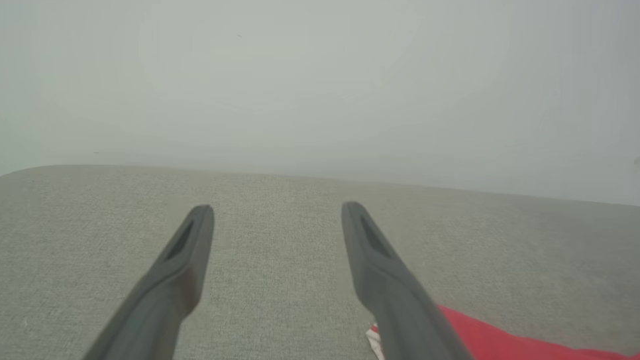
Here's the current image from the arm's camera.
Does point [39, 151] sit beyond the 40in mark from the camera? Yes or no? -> no
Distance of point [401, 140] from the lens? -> approx. 25.0in
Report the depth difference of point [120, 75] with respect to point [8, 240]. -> approx. 9.8in
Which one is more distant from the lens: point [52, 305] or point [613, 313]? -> point [613, 313]
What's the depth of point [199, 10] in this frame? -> approx. 19.5in
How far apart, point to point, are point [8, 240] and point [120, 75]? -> approx. 13.5in
